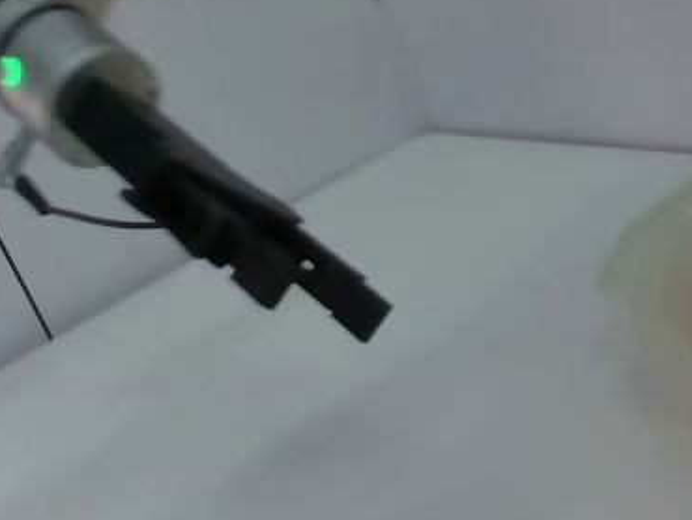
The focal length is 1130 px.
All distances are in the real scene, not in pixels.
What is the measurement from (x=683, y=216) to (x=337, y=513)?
232 millimetres

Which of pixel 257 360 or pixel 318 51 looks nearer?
pixel 257 360

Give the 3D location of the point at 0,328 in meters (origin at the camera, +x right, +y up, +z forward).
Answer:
(-0.295, -0.058, 0.962)

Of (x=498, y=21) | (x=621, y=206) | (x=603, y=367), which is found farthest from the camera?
(x=498, y=21)

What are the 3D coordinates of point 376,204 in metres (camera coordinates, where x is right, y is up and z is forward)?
(0.026, 0.047, 0.966)

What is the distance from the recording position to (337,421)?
637mm

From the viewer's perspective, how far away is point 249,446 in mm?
652

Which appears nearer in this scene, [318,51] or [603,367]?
[603,367]

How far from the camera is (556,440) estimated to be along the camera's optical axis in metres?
0.538

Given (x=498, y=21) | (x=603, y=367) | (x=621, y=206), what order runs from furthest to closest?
(x=498, y=21) > (x=621, y=206) > (x=603, y=367)

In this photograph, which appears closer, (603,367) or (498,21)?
(603,367)

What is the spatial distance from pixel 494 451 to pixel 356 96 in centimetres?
58.8

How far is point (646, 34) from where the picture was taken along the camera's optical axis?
0.781 meters

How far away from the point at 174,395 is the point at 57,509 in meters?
0.118

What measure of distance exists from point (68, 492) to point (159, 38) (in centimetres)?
44.2

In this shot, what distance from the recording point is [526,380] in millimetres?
599

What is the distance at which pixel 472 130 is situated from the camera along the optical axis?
1035 mm

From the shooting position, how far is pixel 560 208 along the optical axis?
0.799 m

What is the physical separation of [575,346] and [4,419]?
1.463 feet

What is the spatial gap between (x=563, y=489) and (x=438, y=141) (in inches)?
23.89

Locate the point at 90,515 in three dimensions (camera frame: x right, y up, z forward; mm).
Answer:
(-146, -146, 648)

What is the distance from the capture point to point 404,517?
1.726ft

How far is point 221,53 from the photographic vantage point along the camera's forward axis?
1.006 metres
